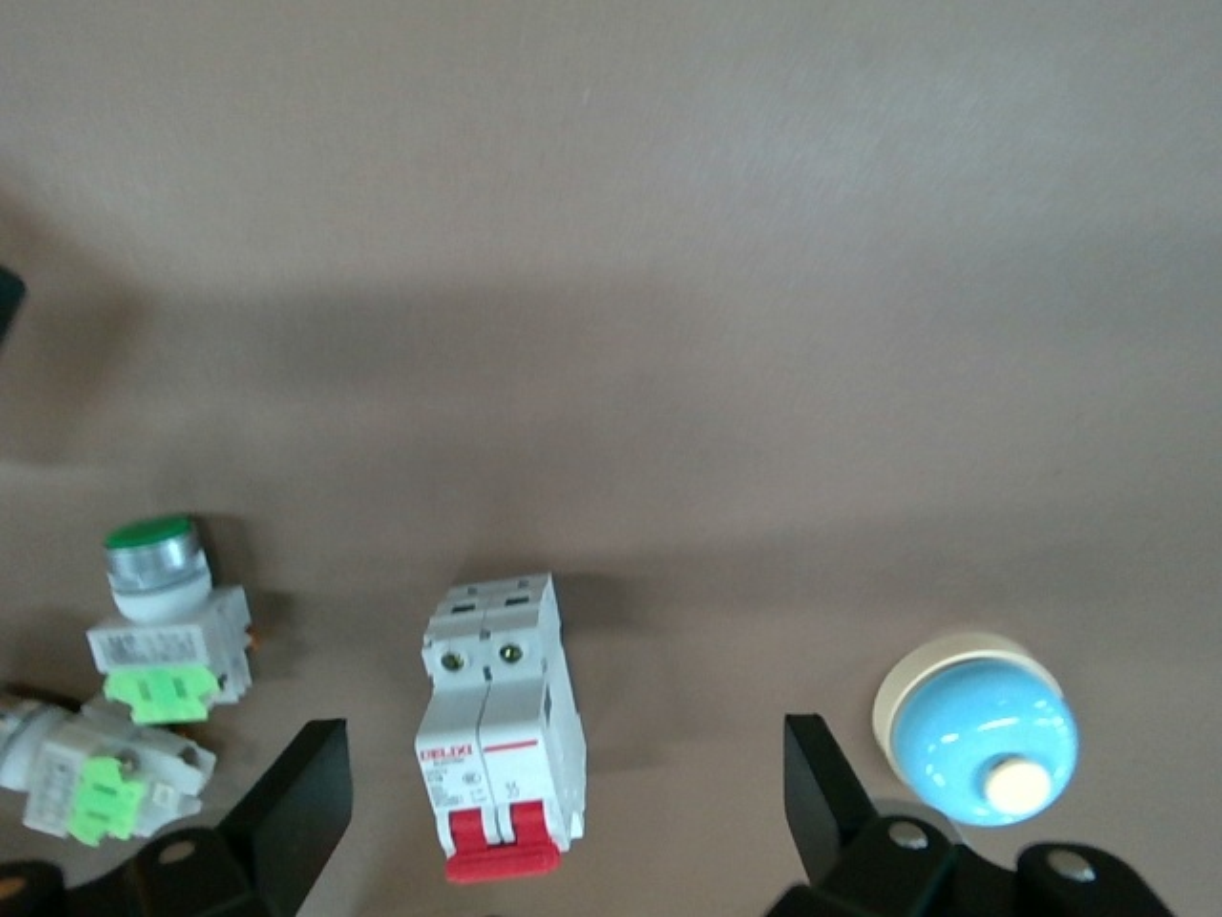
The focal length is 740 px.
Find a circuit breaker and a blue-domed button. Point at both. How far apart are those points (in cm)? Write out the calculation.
Circuit breaker: at (495, 723), depth ≈ 20.4 cm
Blue-domed button: at (974, 726), depth ≈ 23.8 cm
Gap in the image plane ≈ 15.1 cm
Depth gap = 23.8 − 20.4 = 3.4 cm
Distance = √(gap in the image plane² + depth gap²) = √(15.1² + 3.4²) = 15.5 cm
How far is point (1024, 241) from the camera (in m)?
0.227
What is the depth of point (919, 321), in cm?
23.4
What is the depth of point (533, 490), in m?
0.250
